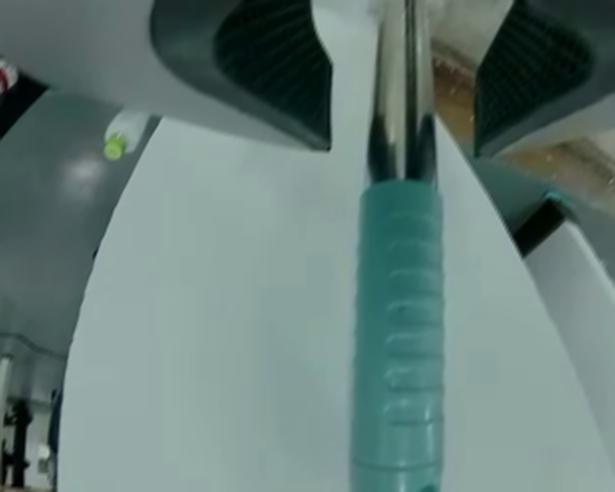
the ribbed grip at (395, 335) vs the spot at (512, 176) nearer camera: The ribbed grip at (395, 335)
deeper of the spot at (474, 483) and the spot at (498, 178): The spot at (498, 178)
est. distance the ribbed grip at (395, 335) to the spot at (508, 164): 34.4 inches
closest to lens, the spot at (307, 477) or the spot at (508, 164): The spot at (307, 477)
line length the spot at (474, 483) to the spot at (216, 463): 3.0 inches
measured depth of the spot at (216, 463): 2.5 inches
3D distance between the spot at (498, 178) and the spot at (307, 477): 35.6 inches
